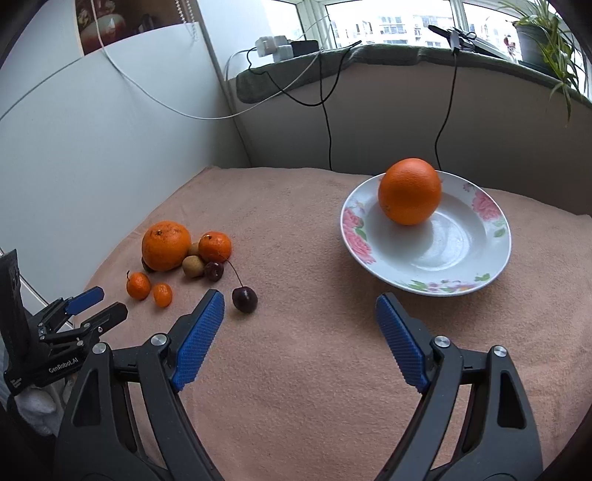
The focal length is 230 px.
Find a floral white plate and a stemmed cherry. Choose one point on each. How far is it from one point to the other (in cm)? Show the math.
Floral white plate: pixel (477, 255), depth ≈ 16.3 cm
Stemmed cherry: pixel (244, 299), depth ≈ 19.5 cm
Difference in the image plane ≈ 21.8 cm
Depth difference = 19.5 - 16.3 = 3.2 cm
Distance = sqrt(difference in the image plane^2 + depth difference^2) = sqrt(21.8^2 + 3.2^2) = 22.0 cm
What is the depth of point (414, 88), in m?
0.299
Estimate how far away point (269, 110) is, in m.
0.476
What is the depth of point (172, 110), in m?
0.388
